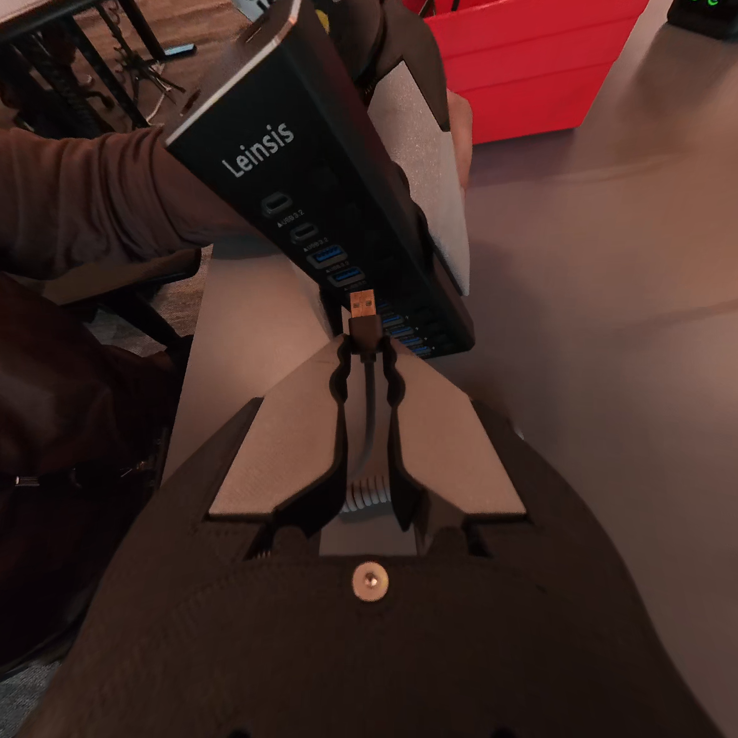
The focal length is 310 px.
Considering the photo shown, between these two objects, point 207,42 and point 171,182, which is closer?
point 171,182

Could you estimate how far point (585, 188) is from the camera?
0.268 meters

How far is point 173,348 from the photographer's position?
0.494 meters

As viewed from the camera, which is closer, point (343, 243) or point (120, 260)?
point (343, 243)

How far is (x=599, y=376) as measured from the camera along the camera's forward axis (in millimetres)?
208

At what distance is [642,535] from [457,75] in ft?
1.140

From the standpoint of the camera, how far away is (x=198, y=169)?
91 mm

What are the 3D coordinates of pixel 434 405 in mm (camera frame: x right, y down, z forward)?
(20, 11, 93)

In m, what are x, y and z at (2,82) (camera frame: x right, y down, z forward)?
(-1.792, -1.402, 1.515)

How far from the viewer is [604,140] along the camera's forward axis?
11.20 inches

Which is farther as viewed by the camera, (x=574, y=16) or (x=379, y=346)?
(x=574, y=16)

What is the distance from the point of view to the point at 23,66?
150.2 cm

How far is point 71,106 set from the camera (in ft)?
5.406

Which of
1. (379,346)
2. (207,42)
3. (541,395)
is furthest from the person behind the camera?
(207,42)

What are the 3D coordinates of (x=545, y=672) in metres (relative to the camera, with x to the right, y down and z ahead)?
(0.023, 0.040, 0.041)

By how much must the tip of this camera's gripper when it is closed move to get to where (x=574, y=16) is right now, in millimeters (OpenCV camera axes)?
(143, -232, 63)

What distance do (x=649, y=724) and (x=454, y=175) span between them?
15.0cm

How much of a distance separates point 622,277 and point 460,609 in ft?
0.904

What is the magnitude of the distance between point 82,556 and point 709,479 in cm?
48.3

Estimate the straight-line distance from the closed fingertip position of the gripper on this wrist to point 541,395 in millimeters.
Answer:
134

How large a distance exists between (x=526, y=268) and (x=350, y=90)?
0.209 m

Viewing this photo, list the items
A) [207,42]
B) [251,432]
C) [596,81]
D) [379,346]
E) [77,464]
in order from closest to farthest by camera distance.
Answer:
[251,432] < [379,346] < [596,81] < [77,464] < [207,42]

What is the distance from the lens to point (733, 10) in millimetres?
290

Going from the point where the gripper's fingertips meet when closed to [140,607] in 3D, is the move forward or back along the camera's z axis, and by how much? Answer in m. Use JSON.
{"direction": "back", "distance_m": 0.103}

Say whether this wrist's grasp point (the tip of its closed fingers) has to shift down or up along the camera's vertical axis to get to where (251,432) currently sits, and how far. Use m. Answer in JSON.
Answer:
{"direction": "down", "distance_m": 0.031}

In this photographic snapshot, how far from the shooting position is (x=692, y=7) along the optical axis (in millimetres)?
308

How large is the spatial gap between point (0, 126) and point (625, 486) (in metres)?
3.638
